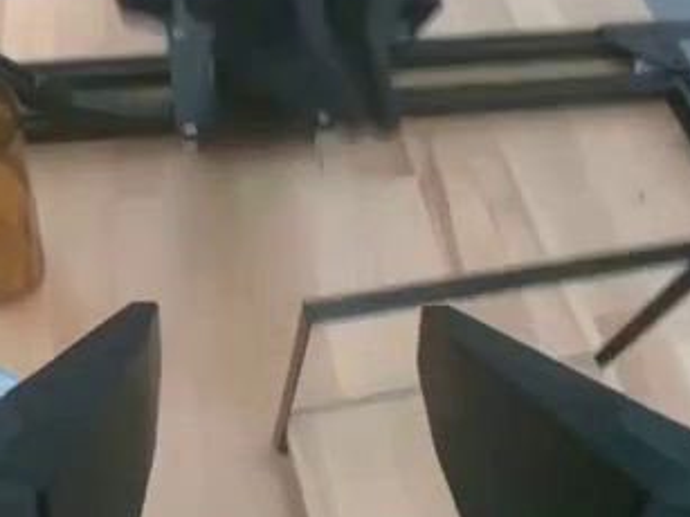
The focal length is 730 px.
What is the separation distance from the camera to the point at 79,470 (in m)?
0.066

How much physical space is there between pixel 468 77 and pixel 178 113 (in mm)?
257

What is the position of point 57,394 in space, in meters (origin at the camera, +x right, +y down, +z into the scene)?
(-0.029, 0.014, 0.072)

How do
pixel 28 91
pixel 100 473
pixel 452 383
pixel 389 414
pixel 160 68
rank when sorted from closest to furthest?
pixel 100 473 < pixel 452 383 < pixel 389 414 < pixel 28 91 < pixel 160 68

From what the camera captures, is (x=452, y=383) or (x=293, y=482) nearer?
(x=452, y=383)

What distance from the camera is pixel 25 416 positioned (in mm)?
66

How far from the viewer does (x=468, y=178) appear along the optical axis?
1.960ft

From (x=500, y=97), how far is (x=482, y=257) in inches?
6.28

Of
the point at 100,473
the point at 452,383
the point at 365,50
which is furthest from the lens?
the point at 365,50

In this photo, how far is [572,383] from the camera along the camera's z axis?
8.6 cm

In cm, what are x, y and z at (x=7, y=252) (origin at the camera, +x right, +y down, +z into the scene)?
(-21.1, -0.3, 43.2)

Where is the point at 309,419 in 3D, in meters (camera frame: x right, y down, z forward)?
(-0.022, 0.091, 0.422)

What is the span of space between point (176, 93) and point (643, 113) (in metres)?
0.400

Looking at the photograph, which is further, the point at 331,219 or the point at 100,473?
the point at 331,219

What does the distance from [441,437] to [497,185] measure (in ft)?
1.682

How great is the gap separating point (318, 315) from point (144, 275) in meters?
0.228

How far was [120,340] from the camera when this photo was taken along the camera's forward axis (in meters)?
0.088

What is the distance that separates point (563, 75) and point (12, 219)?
48.2 centimetres

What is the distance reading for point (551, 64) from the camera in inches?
26.48

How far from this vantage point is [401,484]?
0.412 m

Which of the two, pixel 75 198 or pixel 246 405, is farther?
pixel 75 198

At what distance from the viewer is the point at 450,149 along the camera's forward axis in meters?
0.611

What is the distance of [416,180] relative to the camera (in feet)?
1.921
